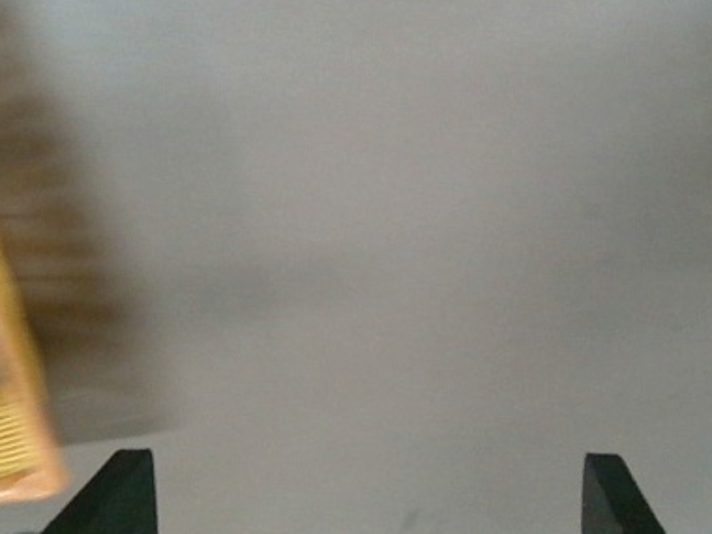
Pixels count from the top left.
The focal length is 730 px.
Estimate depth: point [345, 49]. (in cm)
37.7
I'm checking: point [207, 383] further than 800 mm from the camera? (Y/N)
N
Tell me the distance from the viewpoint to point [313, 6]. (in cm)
37.1
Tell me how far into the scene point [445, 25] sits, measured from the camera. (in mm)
367
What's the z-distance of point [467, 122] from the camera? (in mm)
384
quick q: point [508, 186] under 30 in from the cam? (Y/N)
Y
